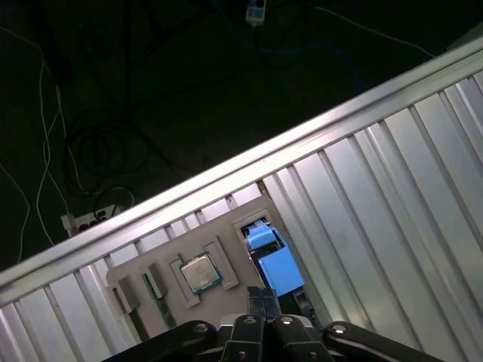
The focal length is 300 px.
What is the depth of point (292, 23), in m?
1.19
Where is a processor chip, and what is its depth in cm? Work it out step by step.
Location: (200, 273)
Opposite edges: (192, 258), (208, 288)
Apparent size = sqrt((208 - 192)^2 + (288 - 258)^2) = 34 px
Real size ≈ 3.7 cm
Distance from the camera = focal length * real size / apparent size = 300 * 3.7 / 34 = 32.6 cm
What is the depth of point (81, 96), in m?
1.20
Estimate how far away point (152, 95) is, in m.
1.19
